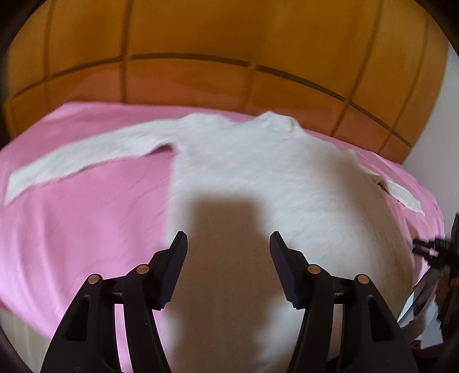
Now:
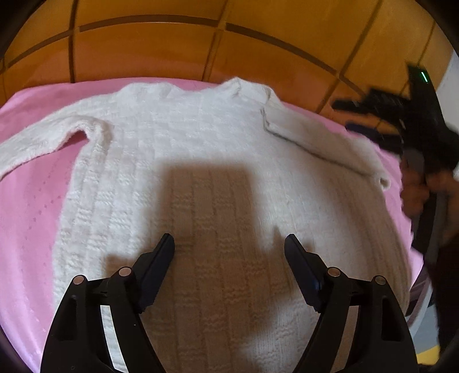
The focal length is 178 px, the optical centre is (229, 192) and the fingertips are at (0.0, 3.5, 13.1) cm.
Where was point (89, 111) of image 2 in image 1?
[166, 132]
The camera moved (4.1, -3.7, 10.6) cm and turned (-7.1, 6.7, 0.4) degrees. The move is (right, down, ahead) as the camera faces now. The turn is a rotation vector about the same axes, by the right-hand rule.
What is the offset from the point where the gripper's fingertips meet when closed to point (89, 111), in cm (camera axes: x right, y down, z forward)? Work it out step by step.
In image 1: (166, 132)
Lens distortion: too large to triangulate
Depth ≈ 18.3 cm
Right of the camera ≈ -20.8 cm
Down from the camera ≈ -12.0 cm
Offset = (right, down, depth) - fingertips = (-20.8, -12.0, 18.3) - (0.0, 3.5, 13.1) = (-20.8, -15.5, 5.2) cm
Between the fingers? no
